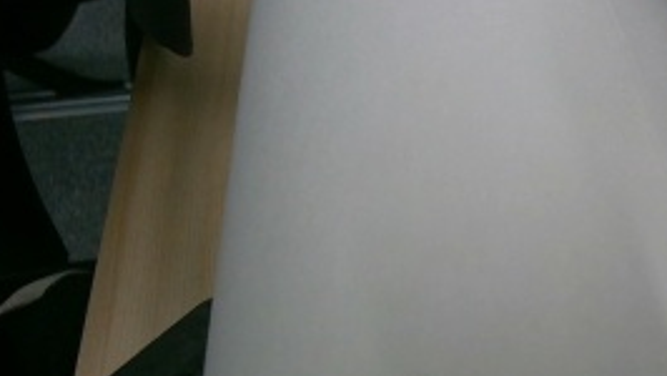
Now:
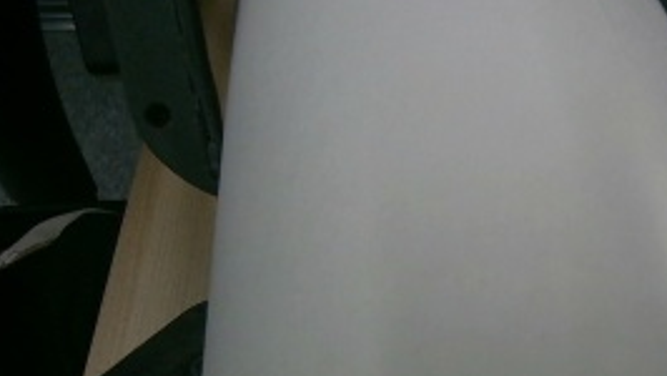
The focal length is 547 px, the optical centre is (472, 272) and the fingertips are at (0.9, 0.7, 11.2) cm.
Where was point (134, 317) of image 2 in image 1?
[113, 343]
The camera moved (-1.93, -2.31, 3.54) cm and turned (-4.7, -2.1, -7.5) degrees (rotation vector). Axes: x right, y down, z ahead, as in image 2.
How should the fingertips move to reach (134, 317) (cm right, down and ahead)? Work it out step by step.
In image 1: (113, 343)
Lens distortion: small
Without the rotation = (113, 343) rotated by (4.7, 2.1, 7.5) degrees = (139, 252)
Disparity in y = 252 - 317 = -65 px
Pixels from centre = 252 - 272 = -20 px
Depth = (focal length * move down - pixels from centre * move ahead) / disparity = (547 * (-2.31) - (-20) * 3.54) / (-65) = (-1263.57 - (-70.8)) / (-65) = -1192.77 / (-65) = 18.4 cm
Right of the camera = (x - centre x) * depth / focal length = (134 - 472) * 18.4 / 547 = -11.4 cm
Down from the camera = (y - centre y) * depth / focal length = (317 - 272) * 18.4 / 547 = 1.5 cm
Offset = (right, down, depth) - fingertips = (-11.4, 1.5, 18.4) - (0.9, 0.7, 11.2) = (-12.3, 0.8, 7.2) cm
Would closing now pinch that exact spot? no
